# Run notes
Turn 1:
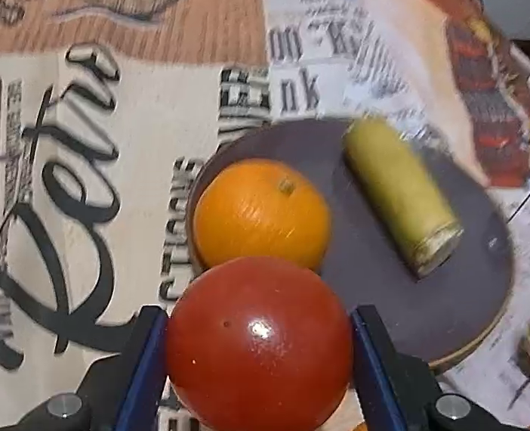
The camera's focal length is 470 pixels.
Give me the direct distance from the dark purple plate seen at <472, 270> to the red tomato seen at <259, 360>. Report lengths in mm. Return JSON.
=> {"value_mm": 196}
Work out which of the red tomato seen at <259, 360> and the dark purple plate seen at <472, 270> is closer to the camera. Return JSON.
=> {"value": "red tomato"}
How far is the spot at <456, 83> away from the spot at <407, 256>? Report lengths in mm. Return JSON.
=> {"value_mm": 229}
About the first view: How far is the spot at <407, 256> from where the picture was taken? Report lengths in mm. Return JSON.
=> {"value_mm": 252}
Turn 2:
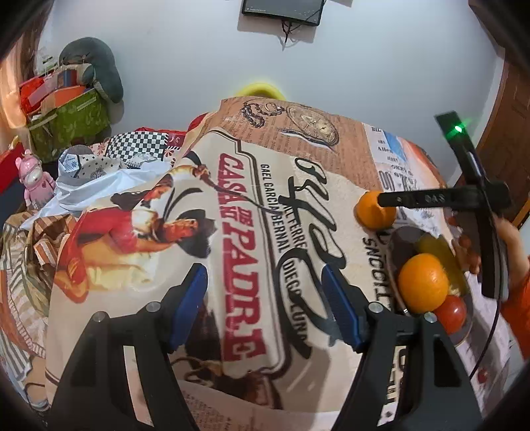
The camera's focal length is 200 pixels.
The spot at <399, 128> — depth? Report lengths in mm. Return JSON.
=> {"value_mm": 1167}
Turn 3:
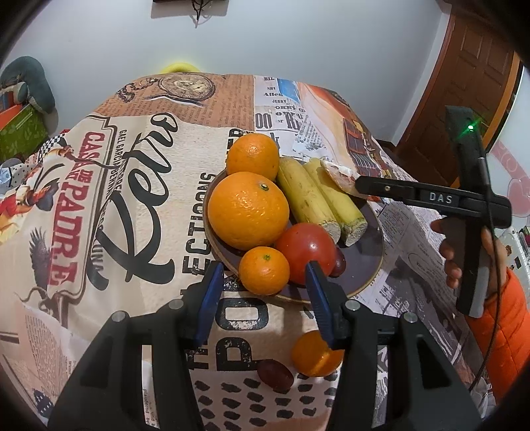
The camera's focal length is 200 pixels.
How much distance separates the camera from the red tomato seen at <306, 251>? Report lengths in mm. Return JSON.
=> {"value_mm": 141}
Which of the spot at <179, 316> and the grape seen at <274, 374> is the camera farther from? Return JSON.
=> {"value": "grape seen at <274, 374>"}
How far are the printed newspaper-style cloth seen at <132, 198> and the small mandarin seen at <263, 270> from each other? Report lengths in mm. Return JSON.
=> {"value_mm": 161}
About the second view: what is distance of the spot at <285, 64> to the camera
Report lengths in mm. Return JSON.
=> {"value_mm": 903}
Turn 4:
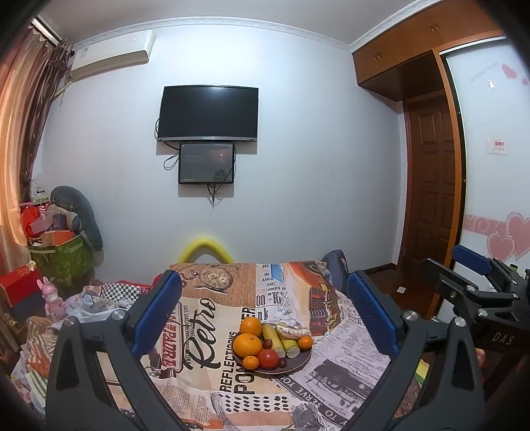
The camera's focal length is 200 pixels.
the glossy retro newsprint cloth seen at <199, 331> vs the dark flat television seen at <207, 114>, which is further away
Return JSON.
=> {"value": "dark flat television"}
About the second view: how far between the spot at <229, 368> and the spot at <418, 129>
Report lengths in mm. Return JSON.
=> {"value_mm": 1773}
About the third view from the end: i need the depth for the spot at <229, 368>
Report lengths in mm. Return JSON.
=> {"value_mm": 114}
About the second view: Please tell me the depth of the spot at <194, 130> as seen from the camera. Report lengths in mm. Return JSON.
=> {"value_mm": 495}
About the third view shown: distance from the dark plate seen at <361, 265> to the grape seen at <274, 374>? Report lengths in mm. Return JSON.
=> {"value_mm": 129}
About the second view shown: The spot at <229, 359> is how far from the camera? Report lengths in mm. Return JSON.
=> {"value_mm": 119}
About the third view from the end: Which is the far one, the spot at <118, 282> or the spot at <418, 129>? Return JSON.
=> {"value": "spot at <418, 129>"}
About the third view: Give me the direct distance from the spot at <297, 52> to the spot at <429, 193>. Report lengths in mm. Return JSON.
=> {"value_mm": 1302}
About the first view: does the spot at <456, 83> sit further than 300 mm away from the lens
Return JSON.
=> {"value": true}
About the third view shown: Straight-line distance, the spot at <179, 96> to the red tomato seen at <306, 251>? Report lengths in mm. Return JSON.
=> {"value_mm": 372}
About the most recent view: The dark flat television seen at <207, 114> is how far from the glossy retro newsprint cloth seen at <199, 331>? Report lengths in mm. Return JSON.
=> {"value_mm": 1339}
